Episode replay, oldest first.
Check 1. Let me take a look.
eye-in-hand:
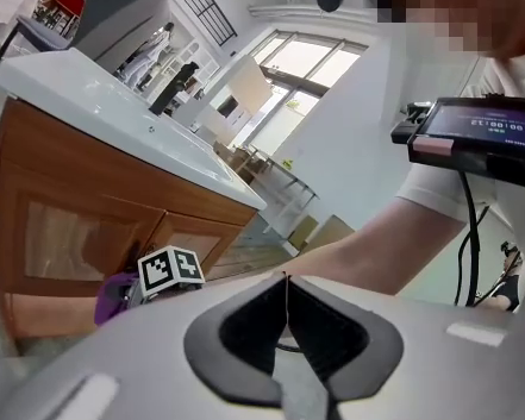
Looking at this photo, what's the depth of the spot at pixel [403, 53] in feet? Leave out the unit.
3.7

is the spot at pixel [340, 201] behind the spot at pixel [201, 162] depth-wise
yes

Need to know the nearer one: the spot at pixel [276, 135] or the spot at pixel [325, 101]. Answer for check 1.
spot at pixel [325, 101]

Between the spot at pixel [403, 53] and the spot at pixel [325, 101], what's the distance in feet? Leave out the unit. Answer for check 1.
6.0

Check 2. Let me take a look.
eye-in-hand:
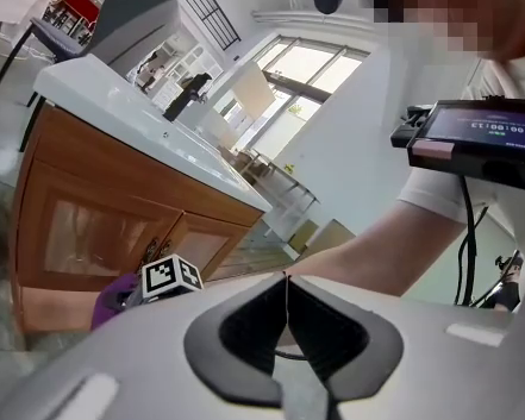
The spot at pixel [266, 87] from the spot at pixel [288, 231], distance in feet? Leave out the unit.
9.2

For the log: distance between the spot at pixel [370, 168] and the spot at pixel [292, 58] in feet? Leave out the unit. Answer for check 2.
13.7

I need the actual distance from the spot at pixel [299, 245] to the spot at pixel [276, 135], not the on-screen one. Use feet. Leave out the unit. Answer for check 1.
7.7

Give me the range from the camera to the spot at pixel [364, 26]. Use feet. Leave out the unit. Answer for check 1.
8.4

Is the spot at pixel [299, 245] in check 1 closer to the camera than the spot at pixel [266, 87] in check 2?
yes

